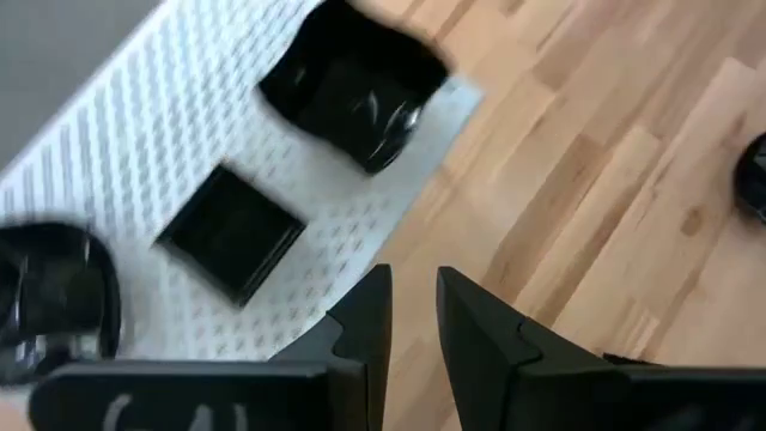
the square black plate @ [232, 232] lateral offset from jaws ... 9.8 cm to the left.
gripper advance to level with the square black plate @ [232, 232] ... 10.9 cm.
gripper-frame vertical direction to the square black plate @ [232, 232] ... Down.
